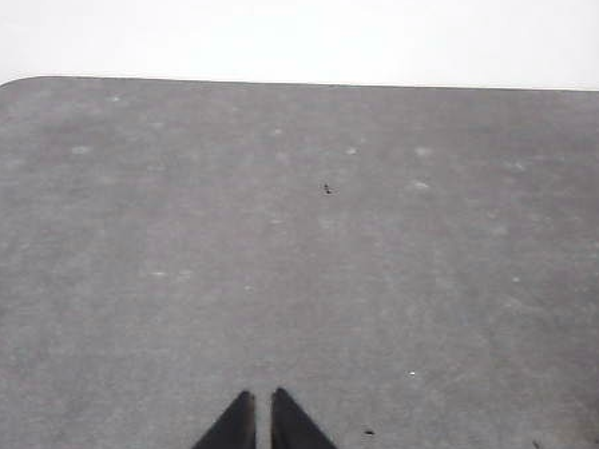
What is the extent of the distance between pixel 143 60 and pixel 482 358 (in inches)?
20.83

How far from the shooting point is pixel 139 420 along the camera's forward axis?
10.48 inches

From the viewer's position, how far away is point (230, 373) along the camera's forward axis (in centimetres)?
29.6

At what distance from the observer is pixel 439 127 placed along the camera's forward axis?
616mm

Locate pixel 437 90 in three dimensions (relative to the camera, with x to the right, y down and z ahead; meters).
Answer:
(0.159, -0.154, 0.724)

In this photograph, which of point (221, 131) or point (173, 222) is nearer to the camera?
point (173, 222)

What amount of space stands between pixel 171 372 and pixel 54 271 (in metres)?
0.12

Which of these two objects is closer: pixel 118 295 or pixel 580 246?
pixel 118 295

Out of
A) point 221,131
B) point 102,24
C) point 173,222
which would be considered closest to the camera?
point 173,222

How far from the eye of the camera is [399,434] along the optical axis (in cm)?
26.9

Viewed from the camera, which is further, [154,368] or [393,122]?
[393,122]

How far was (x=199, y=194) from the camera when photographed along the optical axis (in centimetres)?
46.6

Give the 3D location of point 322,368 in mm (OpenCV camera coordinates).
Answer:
(12, 73, 304)

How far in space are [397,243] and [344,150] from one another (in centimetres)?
16.2

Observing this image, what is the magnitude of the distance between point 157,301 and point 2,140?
0.955ft

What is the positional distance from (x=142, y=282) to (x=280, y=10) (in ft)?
1.38

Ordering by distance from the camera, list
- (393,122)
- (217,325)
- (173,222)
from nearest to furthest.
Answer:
(217,325), (173,222), (393,122)

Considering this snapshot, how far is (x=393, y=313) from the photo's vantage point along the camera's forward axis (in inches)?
13.70

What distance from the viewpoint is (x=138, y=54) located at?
0.69 metres

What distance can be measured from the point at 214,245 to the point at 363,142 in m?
0.23

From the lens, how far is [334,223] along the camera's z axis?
437mm

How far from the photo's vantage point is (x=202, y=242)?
40.4 cm

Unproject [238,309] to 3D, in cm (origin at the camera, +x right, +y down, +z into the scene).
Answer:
(-3.5, 4.8, 34.2)
